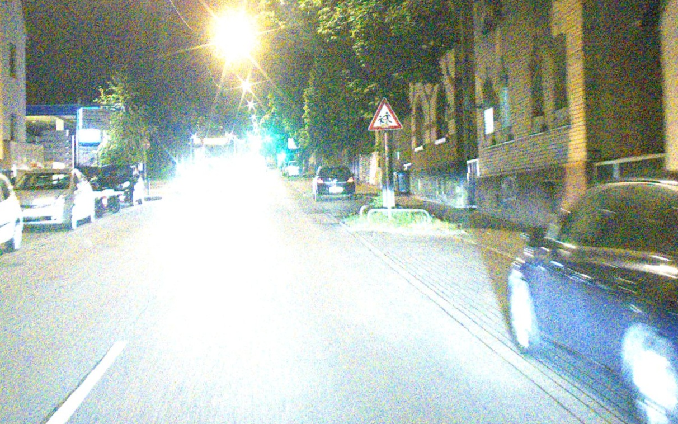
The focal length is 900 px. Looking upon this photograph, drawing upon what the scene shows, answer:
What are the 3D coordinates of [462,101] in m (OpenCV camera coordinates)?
(3.94, -3.38, 29.08)

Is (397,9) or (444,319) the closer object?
(444,319)

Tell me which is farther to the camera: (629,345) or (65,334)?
(65,334)

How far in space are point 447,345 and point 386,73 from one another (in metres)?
14.3

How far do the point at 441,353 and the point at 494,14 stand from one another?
17.7 metres

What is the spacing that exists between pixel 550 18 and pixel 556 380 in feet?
45.2

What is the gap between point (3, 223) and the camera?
1584 cm

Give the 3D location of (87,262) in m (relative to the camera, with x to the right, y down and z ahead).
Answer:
(-4.21, 0.81, 14.99)

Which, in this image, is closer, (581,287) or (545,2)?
(581,287)

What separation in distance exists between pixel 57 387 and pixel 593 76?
13.2m

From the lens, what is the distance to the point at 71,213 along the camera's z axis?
21939 mm

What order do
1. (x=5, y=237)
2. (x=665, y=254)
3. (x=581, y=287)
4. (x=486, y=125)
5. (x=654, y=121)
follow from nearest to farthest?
(x=665, y=254) → (x=581, y=287) → (x=5, y=237) → (x=654, y=121) → (x=486, y=125)

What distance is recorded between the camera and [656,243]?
5354 millimetres

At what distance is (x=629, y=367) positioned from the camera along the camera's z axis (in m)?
5.57

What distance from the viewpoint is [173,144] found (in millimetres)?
67251

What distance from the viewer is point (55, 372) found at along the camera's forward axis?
6.97 m

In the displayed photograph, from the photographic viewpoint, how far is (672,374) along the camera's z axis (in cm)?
498

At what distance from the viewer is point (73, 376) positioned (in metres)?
6.75

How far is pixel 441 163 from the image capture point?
104 ft

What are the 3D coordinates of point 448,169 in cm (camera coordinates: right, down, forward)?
(365, -135, 3029)

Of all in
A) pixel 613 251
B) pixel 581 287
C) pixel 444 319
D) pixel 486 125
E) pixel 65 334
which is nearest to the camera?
pixel 613 251

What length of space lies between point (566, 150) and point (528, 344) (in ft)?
37.6

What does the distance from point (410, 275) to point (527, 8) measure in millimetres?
10217
